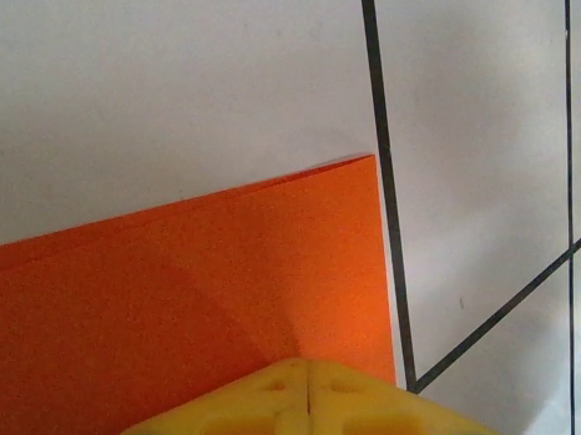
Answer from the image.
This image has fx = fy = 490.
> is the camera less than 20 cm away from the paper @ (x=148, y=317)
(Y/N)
Y
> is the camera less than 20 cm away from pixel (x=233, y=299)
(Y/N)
Y
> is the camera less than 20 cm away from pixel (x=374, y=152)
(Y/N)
Y
